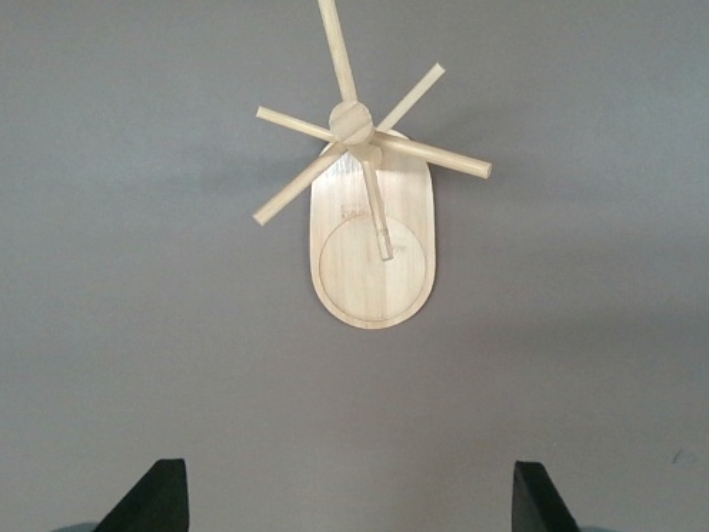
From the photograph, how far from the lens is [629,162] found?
0.591 metres

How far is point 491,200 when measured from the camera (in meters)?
0.607

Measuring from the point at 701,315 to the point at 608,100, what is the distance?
26.4 centimetres

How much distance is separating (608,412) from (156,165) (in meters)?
0.587

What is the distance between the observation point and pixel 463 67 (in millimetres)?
593

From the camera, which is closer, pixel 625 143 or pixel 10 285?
pixel 625 143

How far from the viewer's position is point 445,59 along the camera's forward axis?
0.593m

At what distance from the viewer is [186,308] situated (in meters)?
0.645

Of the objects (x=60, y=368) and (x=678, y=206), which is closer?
(x=678, y=206)

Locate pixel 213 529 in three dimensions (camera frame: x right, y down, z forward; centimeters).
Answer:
(-17.3, 32.5, 67.9)

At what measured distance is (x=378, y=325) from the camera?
621 millimetres

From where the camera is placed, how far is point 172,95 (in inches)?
24.26

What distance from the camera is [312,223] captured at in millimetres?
612

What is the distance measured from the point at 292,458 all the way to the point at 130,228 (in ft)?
1.068

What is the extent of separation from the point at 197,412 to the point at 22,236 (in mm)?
282

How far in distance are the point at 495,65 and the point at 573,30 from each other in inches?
3.52

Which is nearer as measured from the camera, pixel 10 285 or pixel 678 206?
pixel 678 206

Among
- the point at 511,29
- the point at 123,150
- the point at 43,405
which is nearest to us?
the point at 511,29

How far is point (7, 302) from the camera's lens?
65.8cm

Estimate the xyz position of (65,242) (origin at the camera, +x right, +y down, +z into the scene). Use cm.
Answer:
(-32.7, -2.6, 64.5)

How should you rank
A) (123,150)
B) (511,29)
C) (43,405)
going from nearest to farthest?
(511,29) < (123,150) < (43,405)

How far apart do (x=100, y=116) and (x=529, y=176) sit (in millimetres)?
474

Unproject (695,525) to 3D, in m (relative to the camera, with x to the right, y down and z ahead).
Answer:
(0.413, 0.315, 0.634)
